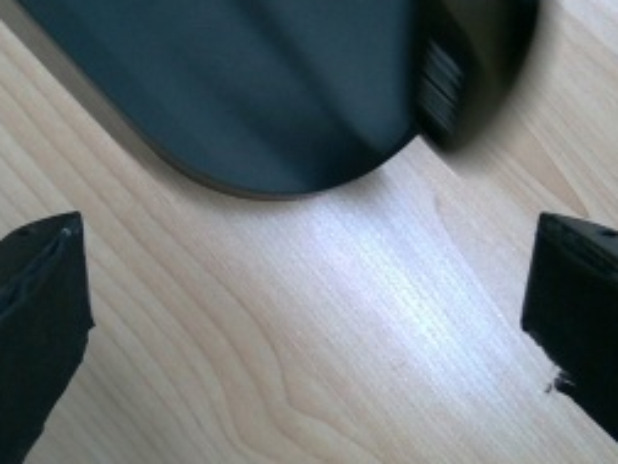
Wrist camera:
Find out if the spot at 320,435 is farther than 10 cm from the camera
yes
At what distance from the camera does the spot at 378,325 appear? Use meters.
0.241 m
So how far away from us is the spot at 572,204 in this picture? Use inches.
10.3 in
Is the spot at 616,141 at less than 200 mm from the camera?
no
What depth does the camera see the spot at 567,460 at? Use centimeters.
25.3 cm
